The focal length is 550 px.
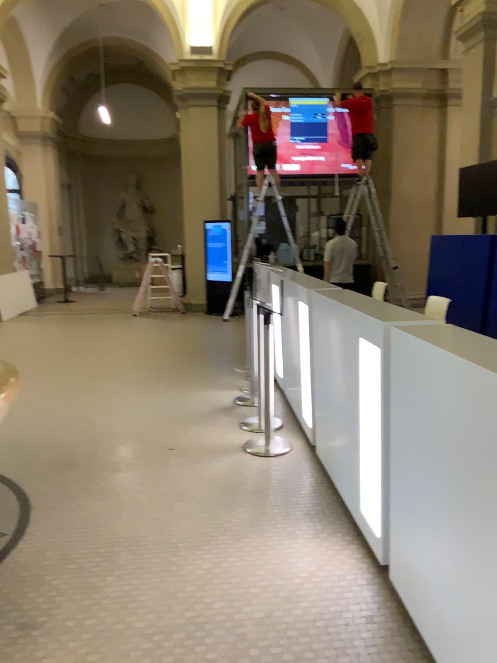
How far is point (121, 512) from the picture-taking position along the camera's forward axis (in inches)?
119

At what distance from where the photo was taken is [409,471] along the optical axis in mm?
1982

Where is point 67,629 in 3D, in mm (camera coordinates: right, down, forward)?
(-712, 1171, 2146)

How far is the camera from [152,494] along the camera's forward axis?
3.22 m

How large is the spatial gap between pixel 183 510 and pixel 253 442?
3.48ft

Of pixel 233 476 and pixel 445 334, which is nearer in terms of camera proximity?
pixel 445 334

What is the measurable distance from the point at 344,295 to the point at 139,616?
1.77m

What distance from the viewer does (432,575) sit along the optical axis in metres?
1.84

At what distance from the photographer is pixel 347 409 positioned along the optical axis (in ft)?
9.15

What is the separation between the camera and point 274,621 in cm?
217

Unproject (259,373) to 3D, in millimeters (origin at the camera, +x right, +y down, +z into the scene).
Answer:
(73, 338, 4273)

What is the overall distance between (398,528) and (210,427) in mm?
2356

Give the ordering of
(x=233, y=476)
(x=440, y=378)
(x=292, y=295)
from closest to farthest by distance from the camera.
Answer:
(x=440, y=378)
(x=233, y=476)
(x=292, y=295)

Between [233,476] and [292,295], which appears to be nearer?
[233,476]

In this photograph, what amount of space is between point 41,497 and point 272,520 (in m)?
1.36

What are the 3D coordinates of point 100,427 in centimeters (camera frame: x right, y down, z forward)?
(-117, 77, 434)

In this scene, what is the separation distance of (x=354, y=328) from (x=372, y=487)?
0.71 m

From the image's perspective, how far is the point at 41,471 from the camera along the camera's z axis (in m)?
3.54

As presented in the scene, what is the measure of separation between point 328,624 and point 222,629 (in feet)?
1.36

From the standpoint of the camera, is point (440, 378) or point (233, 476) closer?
point (440, 378)

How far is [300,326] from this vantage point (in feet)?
12.8

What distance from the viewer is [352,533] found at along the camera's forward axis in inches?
110

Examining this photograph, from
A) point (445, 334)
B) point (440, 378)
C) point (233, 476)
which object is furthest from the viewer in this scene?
point (233, 476)
